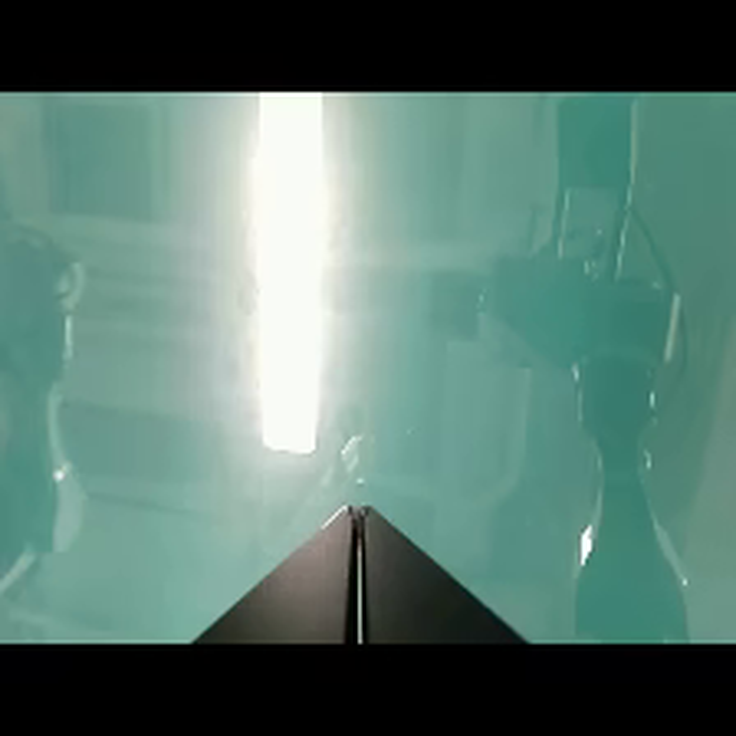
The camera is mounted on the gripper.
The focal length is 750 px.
1. What's the depth of the surface at x=100, y=573 in this frame?
Relative to the camera, the surface at x=100, y=573 sits at a depth of 33.4 cm.
2. Is the surface at x=307, y=162 in front of the surface at x=80, y=599, as seen from the camera?
Yes.
3. Less than 11 cm between the lens and the surface at x=481, y=326?
No.
4. The surface at x=547, y=376 is how far from the camera?
Relative to the camera, the surface at x=547, y=376 sits at a depth of 25.7 cm.
5. Distance, the surface at x=307, y=162 to the surface at x=244, y=271?
The vector from the surface at x=307, y=162 to the surface at x=244, y=271 has a length of 4.4 cm.
6. What's the 3D distance the surface at x=80, y=599 to the surface at x=277, y=271?
As the crow flies, the surface at x=80, y=599 to the surface at x=277, y=271 is 17.9 cm.
7. Along the viewing direction, how far away is the surface at x=244, y=271?
The surface at x=244, y=271 sits 27.3 cm from the camera.
8. distance from camera to the surface at x=277, y=271?
The distance from the camera to the surface at x=277, y=271 is 27.0 cm.
